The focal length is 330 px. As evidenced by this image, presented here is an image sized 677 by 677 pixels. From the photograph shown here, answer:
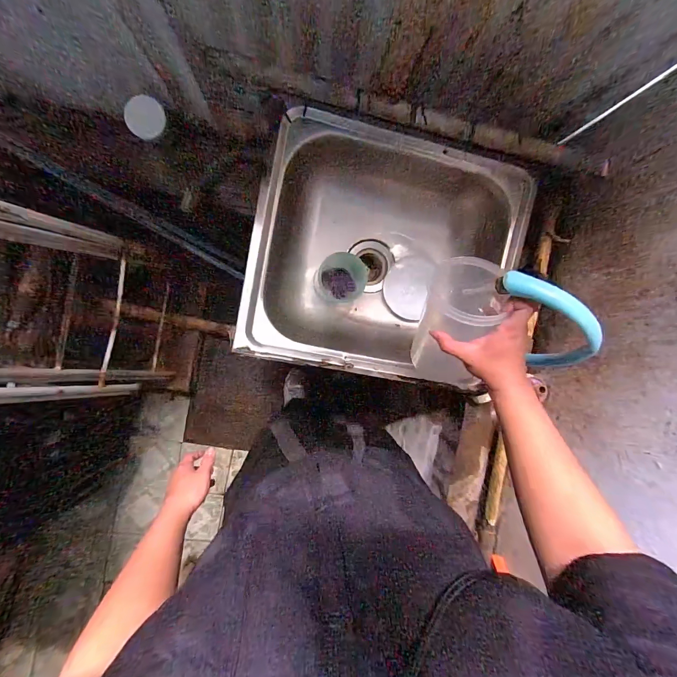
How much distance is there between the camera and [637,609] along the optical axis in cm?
25.0

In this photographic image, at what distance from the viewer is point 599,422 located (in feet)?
1.68

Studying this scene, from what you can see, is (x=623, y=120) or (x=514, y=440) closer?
(x=514, y=440)

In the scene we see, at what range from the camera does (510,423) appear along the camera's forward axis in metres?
0.41

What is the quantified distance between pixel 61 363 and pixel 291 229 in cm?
56.8

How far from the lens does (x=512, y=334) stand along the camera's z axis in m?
0.42

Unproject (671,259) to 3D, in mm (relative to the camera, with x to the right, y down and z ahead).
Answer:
(465, -110, 456)

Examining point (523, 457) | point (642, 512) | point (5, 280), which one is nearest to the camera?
point (523, 457)

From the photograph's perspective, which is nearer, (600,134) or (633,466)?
(633,466)

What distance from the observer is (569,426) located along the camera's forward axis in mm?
563

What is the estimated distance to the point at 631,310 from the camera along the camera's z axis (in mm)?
501

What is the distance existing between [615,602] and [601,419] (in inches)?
12.70

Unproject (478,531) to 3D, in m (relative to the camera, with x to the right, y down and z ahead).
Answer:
(0.283, 0.389, 0.658)

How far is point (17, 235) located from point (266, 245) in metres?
0.42

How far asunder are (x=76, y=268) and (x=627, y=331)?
3.358 ft

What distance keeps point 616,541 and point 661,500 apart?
0.18m

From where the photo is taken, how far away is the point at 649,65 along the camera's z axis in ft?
1.72

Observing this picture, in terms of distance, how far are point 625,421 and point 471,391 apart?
232 millimetres

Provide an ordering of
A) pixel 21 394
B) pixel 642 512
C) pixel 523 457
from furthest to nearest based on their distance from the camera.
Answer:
pixel 21 394, pixel 642 512, pixel 523 457

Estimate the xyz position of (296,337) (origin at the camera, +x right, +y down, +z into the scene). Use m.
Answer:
(-0.097, -0.003, 0.751)

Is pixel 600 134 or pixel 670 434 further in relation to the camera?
pixel 600 134

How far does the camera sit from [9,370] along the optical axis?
1.970 feet

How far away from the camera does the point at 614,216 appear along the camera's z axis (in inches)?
22.11
